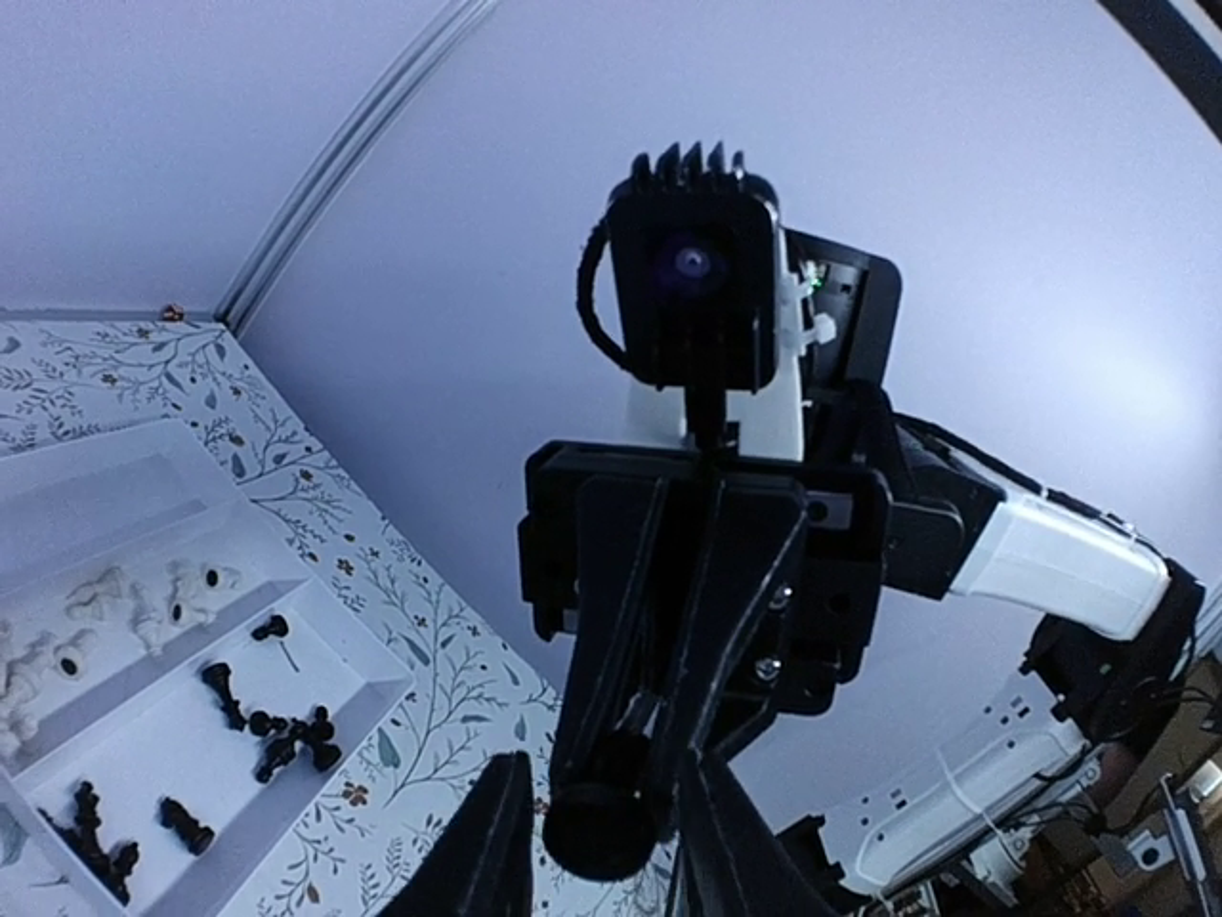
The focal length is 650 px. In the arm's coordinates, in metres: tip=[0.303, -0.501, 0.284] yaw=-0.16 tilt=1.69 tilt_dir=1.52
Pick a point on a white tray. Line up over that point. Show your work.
White tray: pixel (138, 726)
Spot straight below the gripper: (573, 803)
Offset right in the image ≈ -0.089 m
Offset up in the image ≈ 0.133 m
Image right, in the arm's axes = (cos(yaw), sin(yaw)) = (cos(-0.16), sin(-0.16)) = (0.987, -0.159)
Image up, in the arm's axes = (-sin(yaw), cos(yaw)) = (0.159, 0.987)
Move = offset right × image right + offset up × image up = -0.089 × (0.987, -0.159) + 0.133 × (0.159, 0.987) = (-0.067, 0.145) m
New position = tip + move = (0.303, -0.501) + (-0.067, 0.145) = (0.236, -0.356) m
Distance to move = √((-0.067)² + 0.145²) = 0.160 m
Already lined up (within 0.02 m)? 0.160 ≥ 0.02, so no
